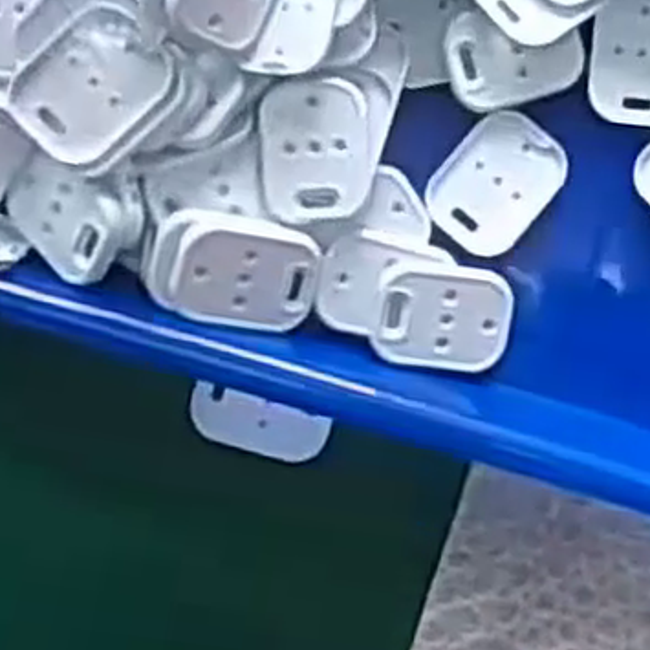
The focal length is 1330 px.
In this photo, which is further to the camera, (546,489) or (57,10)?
(546,489)

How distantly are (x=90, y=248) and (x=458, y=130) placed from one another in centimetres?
10.7

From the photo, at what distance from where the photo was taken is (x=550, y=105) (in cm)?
37.7

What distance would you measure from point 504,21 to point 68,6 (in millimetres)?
116

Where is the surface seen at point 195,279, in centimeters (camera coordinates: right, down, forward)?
(-3.4, -1.3, 36.5)

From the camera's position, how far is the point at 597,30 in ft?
1.228

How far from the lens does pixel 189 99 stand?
358 mm

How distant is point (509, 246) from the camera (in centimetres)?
38.0

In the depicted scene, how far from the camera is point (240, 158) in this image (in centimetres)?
37.1

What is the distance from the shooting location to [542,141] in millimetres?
377

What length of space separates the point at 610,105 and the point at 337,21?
0.273ft

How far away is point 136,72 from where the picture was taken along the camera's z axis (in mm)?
352

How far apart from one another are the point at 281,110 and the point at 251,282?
0.048 meters

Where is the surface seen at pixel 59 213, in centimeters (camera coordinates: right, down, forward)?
(-7.1, -3.1, 37.0)

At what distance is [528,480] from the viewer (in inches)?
15.25

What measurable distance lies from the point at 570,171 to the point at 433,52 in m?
0.052

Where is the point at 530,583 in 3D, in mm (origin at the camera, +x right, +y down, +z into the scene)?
(60, 75, 393)

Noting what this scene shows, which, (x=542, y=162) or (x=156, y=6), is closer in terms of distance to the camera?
(x=156, y=6)

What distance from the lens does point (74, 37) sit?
35.0 centimetres

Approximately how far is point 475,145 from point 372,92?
0.113ft

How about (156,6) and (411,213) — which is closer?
(156,6)
